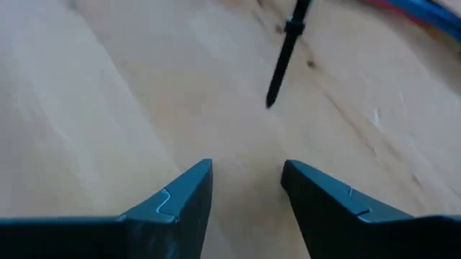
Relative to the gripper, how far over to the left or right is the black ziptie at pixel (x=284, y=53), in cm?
right: 1.8 cm
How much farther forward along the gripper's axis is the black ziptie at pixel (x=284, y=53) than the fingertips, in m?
0.037 m
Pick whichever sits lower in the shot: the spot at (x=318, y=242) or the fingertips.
the spot at (x=318, y=242)
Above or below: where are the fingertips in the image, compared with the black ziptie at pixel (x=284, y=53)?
below
